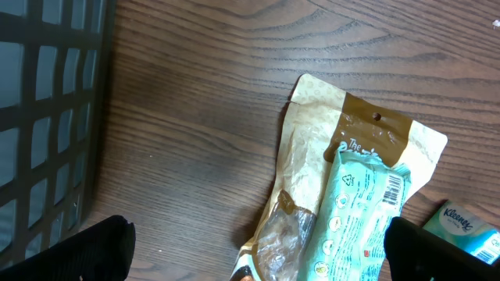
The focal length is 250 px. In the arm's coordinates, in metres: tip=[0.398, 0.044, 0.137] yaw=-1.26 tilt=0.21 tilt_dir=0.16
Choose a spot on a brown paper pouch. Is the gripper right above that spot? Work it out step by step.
Brown paper pouch: pixel (332, 120)
Going straight down, the gripper lands at: (245, 138)
Gap right in the image ≈ 0.073 m
Gap up in the image ≈ 0.021 m
Image right, in the arm's axes = (cos(yaw), sin(yaw)) = (cos(-1.26), sin(-1.26)) = (0.306, -0.952)
Image up, in the arm's axes = (-sin(yaw), cos(yaw)) = (0.952, 0.306)
Move = gap right · image right + gap up · image up = 0.073 · (0.306, -0.952) + 0.021 · (0.952, 0.306) = (0.042, -0.063) m
Goal = tip + move = (0.398, 0.044) + (0.042, -0.063) = (0.440, -0.019) m
Length of the move = √(0.042² + (-0.063)²) = 0.076 m
Lined up (within 0.02 m)? 0.076 ≥ 0.02, so no
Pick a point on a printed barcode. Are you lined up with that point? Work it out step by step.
Printed barcode: pixel (394, 182)
Going straight down, the gripper lands at: (245, 138)
Gap right in the image ≈ 0.127 m
Gap up in the image ≈ -0.030 m
Image right, in the arm's axes = (cos(yaw), sin(yaw)) = (cos(-1.26), sin(-1.26)) = (0.306, -0.952)
Image up, in the arm's axes = (-sin(yaw), cos(yaw)) = (0.952, 0.306)
Move = gap right · image right + gap up · image up = 0.127 · (0.306, -0.952) + (-0.030) · (0.952, 0.306) = (0.010, -0.130) m
Goal = tip + move = (0.398, 0.044) + (0.010, -0.130) = (0.408, -0.086) m
Length of the move = √(0.010² + (-0.130)²) = 0.130 m
Lined up (within 0.02 m)? 0.130 ≥ 0.02, so no
